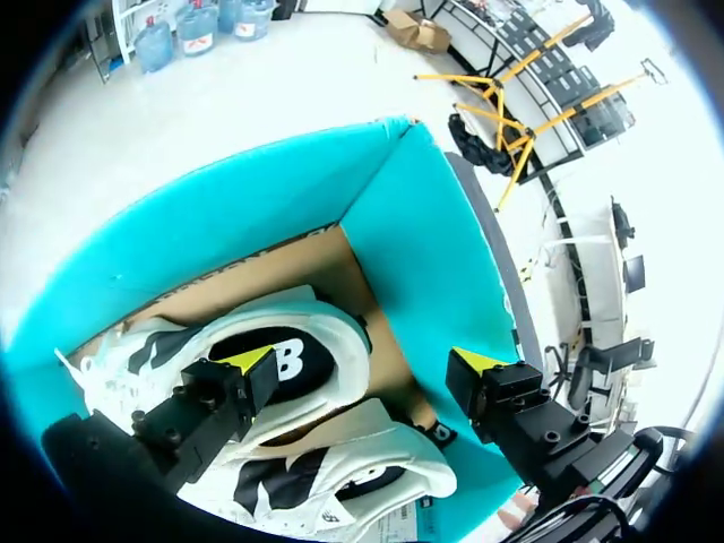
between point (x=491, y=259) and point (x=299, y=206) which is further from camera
Point (x=299, y=206).
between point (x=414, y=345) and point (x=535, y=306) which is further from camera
Point (x=535, y=306).
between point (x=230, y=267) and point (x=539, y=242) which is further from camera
Point (x=539, y=242).
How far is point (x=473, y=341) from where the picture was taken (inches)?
5.4 inches.
